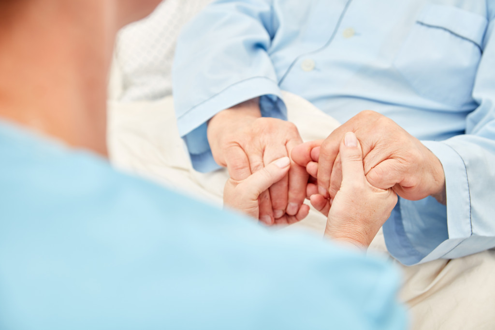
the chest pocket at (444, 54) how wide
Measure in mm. 120 mm.
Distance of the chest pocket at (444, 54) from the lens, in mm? 532 mm.
